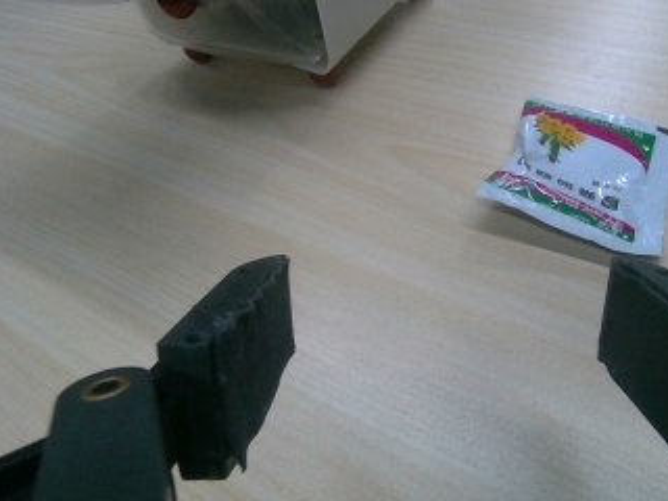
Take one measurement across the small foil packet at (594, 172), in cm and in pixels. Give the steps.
Physical span ≈ 6.2 cm
Opposite edges: (518, 145), (667, 199)
Span in the image = sqrt((667 - 518)^2 + (199 - 145)^2) = 158 px
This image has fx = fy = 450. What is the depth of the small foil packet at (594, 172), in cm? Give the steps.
Depth = focal length * physical span / span in the image = 450 * 6.2 / 158 = 17.7 cm
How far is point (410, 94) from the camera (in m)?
0.237
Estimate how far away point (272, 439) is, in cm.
13.6
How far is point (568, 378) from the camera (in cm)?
14.0
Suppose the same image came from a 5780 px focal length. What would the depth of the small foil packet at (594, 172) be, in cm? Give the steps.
Depth = focal length * physical span / span in the image = 5780 * 6.2 / 158 = 226.8 cm
